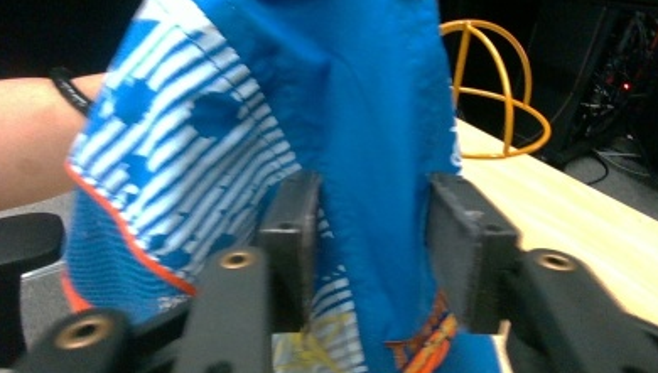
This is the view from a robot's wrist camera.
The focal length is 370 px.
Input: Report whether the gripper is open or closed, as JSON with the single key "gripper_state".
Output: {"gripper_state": "open"}
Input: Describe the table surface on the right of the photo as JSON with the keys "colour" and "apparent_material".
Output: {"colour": "light tan", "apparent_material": "wood"}
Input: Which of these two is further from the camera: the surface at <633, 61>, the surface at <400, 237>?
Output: The surface at <633, 61>, by depth.
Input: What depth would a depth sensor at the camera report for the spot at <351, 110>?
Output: Approximately 12.1 centimeters.
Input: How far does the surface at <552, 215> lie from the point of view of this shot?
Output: Maybe 49.4 centimeters.
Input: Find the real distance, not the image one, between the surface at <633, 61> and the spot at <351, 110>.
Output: That's roughly 212.6 centimeters.
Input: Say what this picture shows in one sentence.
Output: A piece of blue cloth with white stripes and orange edging hangs in front of a dark gripper, with a person's arm on the left and a yellow wire-like object on a light table behind.
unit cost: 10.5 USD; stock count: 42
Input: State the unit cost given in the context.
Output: 10.5 USD
